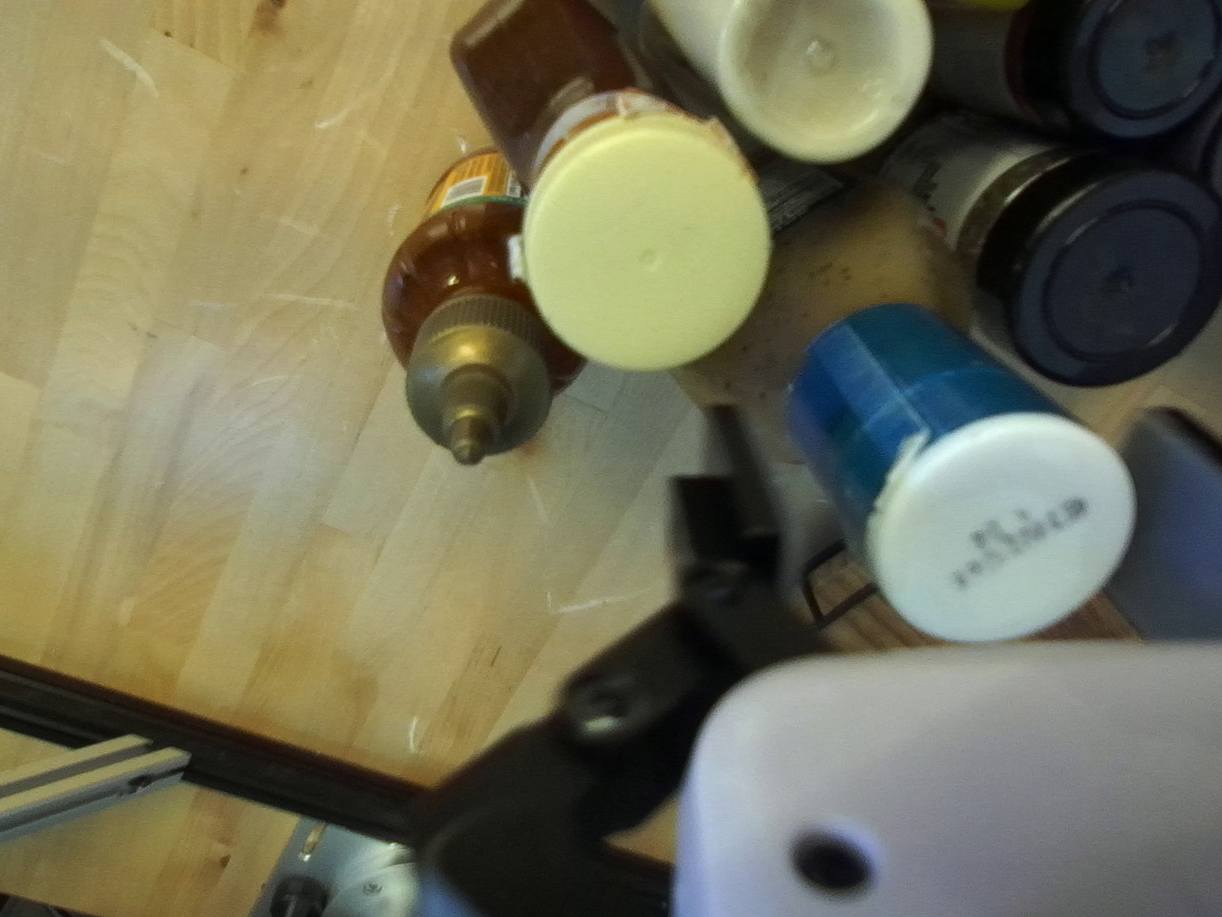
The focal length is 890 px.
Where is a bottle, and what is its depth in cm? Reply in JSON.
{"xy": [1090, 237], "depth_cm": 20.7}
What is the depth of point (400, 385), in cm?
34.8
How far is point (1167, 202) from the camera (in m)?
0.206
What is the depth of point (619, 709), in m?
0.099
